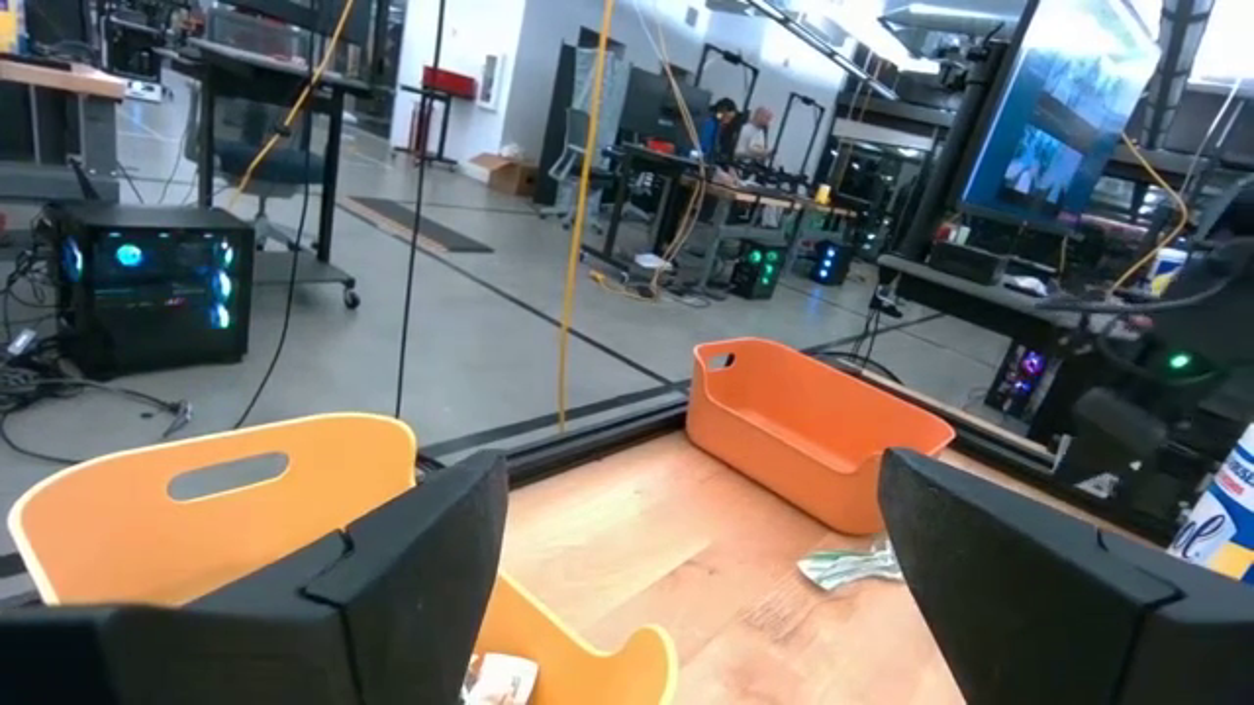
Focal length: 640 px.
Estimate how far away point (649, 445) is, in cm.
52.9
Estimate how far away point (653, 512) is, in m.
0.44
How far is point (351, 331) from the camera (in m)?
2.49
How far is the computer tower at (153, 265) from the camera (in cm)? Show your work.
Real span ≈ 46.9 cm
Endpoints: (147, 205), (164, 367)
Span in the image = √((164 - 147)² + (367 - 205)²) = 163 px
Depth = focal length · real span / span in the image = 640 · 46.9 / 163 = 184.1 cm
